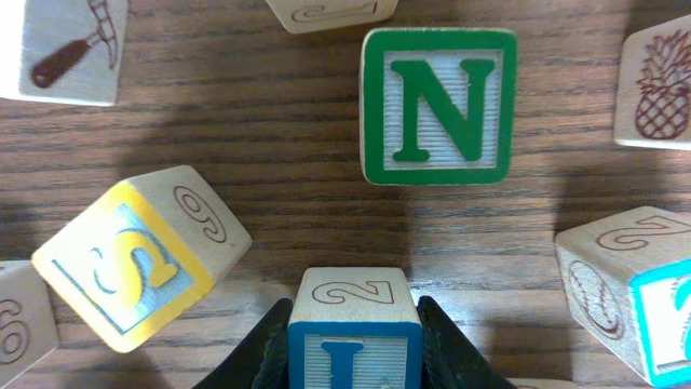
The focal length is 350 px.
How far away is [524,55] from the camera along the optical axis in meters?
0.095

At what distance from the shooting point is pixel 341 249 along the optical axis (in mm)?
105

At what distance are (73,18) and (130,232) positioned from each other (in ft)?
0.161

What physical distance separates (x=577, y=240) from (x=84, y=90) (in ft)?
0.444

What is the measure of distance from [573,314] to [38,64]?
0.152m

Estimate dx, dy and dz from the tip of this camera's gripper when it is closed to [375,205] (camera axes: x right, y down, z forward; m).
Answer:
(0.009, -0.031, 0.008)

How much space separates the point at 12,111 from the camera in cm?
9.8

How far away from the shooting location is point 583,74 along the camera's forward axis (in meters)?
0.096

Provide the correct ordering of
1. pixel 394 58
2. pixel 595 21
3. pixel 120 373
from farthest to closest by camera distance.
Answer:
pixel 120 373, pixel 595 21, pixel 394 58

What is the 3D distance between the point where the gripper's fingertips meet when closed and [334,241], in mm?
22

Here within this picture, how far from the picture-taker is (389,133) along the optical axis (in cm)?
6.9

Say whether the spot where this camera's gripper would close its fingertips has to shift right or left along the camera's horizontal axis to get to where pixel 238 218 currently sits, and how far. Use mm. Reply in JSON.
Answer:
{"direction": "left", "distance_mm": 31}

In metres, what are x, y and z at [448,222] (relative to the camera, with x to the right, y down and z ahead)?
(0.030, 0.008, 0.104)

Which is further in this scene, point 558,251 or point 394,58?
point 558,251

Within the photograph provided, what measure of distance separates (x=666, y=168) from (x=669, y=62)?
0.035 m

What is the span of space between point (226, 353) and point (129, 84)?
0.282 feet

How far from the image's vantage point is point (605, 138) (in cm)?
9.9

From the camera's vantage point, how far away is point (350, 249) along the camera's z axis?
0.105 m

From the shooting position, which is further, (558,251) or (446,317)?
(558,251)

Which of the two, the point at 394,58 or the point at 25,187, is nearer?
the point at 394,58

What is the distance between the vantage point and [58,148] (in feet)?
0.328

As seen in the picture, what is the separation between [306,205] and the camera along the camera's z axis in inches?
4.05

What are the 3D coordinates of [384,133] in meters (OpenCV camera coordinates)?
(0.007, -0.012, 0.069)

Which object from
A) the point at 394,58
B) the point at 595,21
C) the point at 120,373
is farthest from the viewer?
the point at 120,373

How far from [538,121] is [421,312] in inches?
2.45

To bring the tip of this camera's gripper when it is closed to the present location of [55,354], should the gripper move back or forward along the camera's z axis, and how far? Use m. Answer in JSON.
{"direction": "forward", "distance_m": 0.017}

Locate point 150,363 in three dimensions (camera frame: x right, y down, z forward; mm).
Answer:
(-64, 55, 113)
